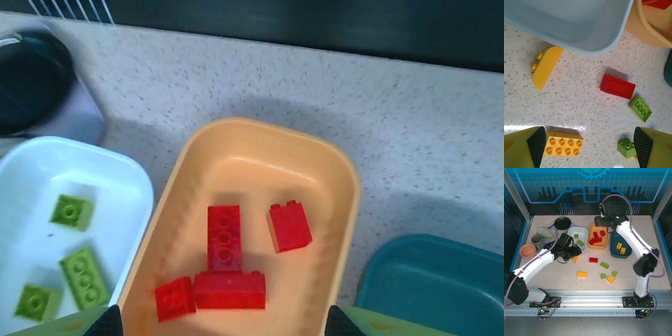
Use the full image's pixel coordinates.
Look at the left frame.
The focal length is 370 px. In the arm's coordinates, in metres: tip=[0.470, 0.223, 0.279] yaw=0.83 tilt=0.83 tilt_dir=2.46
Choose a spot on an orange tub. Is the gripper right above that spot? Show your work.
Orange tub: pixel (190, 203)
Spot straight below the gripper: (240, 329)
Offset right in the picture ~ -0.048 m
Offset up in the picture ~ 0.120 m
Picture right, in the arm's axes = (cos(yaw), sin(yaw)) = (cos(0.83), sin(0.83)) = (0.675, 0.738)
Picture up, in the arm's axes = (-sin(yaw), cos(yaw)) = (-0.738, 0.675)
Move = offset right * picture right + offset up * picture up = -0.048 * (0.675, 0.738) + 0.120 * (-0.738, 0.675) = (-0.121, 0.046) m
Target = tip + move = (0.470, 0.223) + (-0.121, 0.046) = (0.349, 0.269) m
Length of the move = sqrt((-0.121)**2 + 0.046**2) = 0.129 m
Lined up (within 0.02 m)? 0.129 >= 0.02, so no
